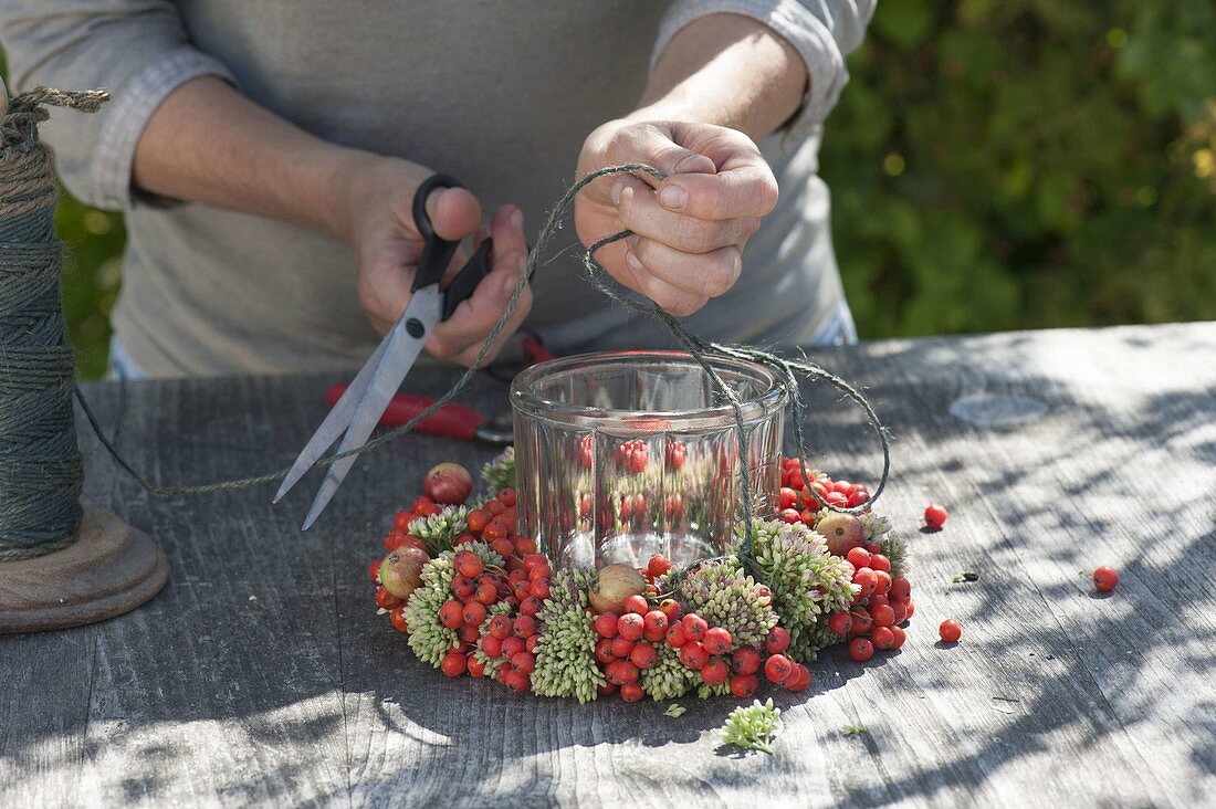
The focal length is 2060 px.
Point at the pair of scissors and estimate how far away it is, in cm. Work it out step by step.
Pixel: (390, 354)
Edges: (303, 529), (461, 186)
Size in the image = √((461 - 303)² + (529 - 186)²) = 378 px
Actual size ≈ 17.6 cm
Distance = focal length · actual size / size in the image = 2060 · 17.6 / 378 = 95.9 cm
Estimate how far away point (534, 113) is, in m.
1.126
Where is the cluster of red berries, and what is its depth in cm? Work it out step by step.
Pixel: (692, 643)
Edges: (595, 629), (809, 671)
Size in the image = √((809 - 595)² + (671 - 629)²) = 218 px
Actual size ≈ 8.6 cm
Distance = focal length · actual size / size in the image = 2060 · 8.6 / 218 = 81.3 cm
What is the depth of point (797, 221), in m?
1.234
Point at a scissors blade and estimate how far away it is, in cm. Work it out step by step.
Pixel: (381, 388)
Edges: (304, 529), (436, 286)
Size in the image = √((436 - 304)² + (529 - 286)²) = 277 px
Actual size ≈ 12.8 cm
Distance = focal length · actual size / size in the image = 2060 · 12.8 / 277 = 95.2 cm
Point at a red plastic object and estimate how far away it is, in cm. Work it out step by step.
Pixel: (433, 422)
Edges: (326, 395), (479, 426)
Size in the image = √((479 - 326)² + (426 - 395)²) = 156 px
Actual size ≈ 8.1 cm
Distance = focal length · actual size / size in the image = 2060 · 8.1 / 156 = 107.0 cm
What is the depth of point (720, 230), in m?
0.829
